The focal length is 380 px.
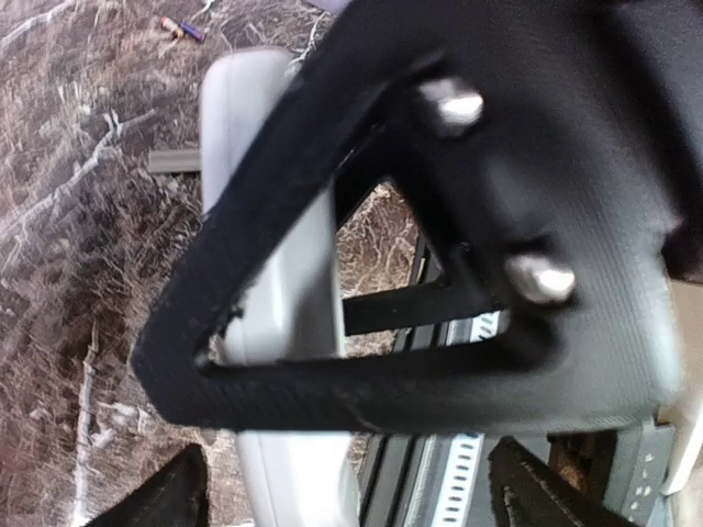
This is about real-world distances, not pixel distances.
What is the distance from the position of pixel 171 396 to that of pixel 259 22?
1.754ft

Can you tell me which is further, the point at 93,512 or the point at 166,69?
the point at 166,69

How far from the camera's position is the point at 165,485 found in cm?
6.8

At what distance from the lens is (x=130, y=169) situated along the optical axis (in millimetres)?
297

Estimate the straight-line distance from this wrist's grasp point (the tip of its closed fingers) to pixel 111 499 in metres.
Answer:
0.23

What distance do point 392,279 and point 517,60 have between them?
33.8 centimetres

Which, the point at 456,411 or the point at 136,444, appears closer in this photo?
the point at 456,411

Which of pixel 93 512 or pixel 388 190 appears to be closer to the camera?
pixel 93 512

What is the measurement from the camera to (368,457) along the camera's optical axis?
292mm

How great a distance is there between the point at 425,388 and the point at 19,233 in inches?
13.40

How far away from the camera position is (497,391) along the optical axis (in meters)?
0.04

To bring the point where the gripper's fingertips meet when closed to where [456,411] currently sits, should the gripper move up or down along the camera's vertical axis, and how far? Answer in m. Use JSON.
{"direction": "up", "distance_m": 0.036}

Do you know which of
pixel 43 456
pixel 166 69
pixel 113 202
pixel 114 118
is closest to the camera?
pixel 43 456

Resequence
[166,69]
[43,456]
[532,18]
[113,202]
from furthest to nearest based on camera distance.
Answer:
[166,69], [113,202], [43,456], [532,18]

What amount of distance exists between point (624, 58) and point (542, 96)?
0.01 meters

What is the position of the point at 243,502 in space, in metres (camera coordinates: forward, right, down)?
(0.239, -0.075, 0.179)

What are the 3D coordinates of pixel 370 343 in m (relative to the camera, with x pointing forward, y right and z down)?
(0.331, 0.025, 0.069)

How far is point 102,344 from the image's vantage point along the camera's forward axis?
23.9cm

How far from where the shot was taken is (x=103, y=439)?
214 millimetres

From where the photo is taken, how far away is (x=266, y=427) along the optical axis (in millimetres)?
55

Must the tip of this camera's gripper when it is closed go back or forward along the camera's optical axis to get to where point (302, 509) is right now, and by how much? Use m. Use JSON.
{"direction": "back", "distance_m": 0.026}

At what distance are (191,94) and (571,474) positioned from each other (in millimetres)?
428

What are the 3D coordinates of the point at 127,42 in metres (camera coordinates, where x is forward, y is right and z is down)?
(0.345, -0.256, -0.266)

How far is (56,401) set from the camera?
0.21 metres

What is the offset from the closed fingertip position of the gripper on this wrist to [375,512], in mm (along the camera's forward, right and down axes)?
(182, 25, 157)

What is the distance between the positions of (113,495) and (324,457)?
24.5 centimetres

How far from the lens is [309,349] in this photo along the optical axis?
0.203 ft
